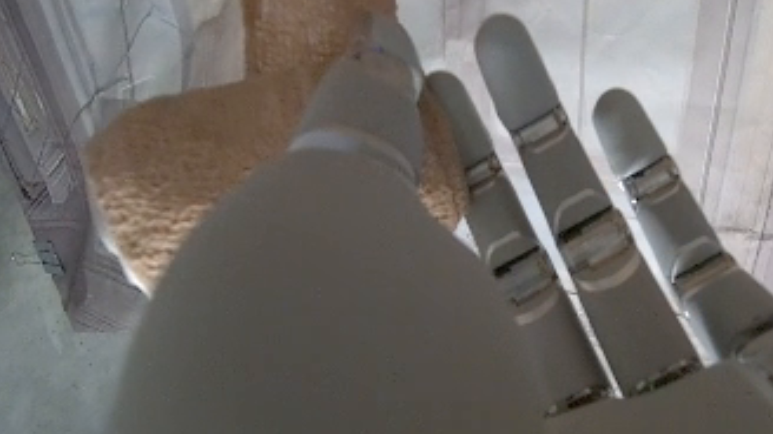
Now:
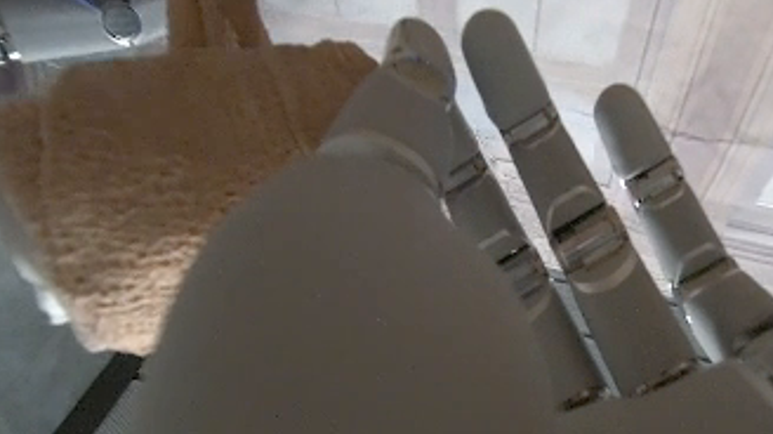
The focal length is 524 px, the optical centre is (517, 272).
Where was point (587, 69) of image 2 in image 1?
hidden
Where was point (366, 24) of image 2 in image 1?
hidden
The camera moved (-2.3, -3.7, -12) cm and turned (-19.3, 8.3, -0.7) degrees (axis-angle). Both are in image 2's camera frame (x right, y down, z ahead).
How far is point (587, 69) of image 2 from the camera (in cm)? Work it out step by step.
Match in image 1: hidden, so can't triangulate
Estimated depth ≈ 50.1 cm
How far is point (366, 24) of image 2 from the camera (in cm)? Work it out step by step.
Match in image 1: hidden, so can't triangulate
Estimated depth ≈ 51.2 cm
